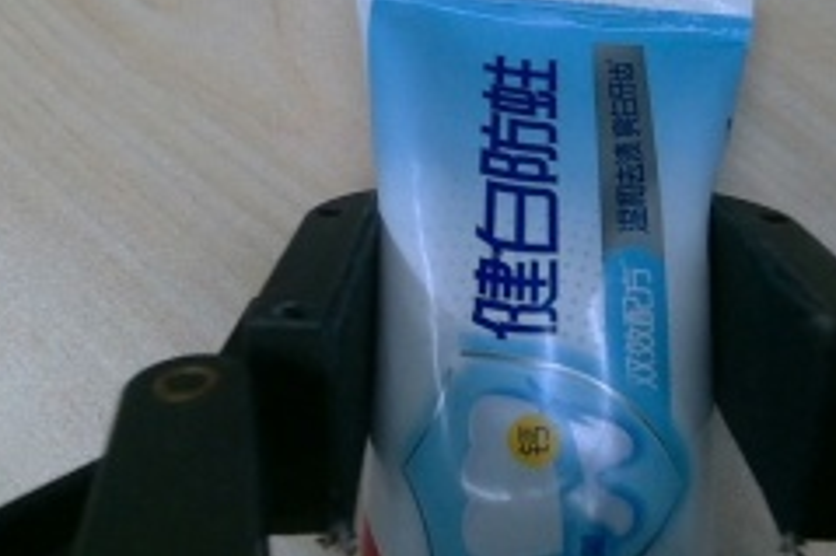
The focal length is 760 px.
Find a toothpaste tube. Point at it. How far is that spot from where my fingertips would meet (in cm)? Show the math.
Where the fingertips would meet: pixel (527, 239), depth: about 11.2 cm
Toothpaste tube: pixel (554, 71), depth: about 10.7 cm
Forward = object depth - fingertip depth = 10.7 - 11.2 = -0.5 cm
Right of the fingertips: about 0.3 cm
Down from the fingertips: about -2.4 cm
Total distance = sqrt(forward^2 + right^2 + down^2) = sqrt((-0.5)^2 + 0.3^2 + (-2.4)^2) = 2.5 cm
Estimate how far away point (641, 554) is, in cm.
7.3
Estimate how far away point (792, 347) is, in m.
0.071
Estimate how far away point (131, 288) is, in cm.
11.3
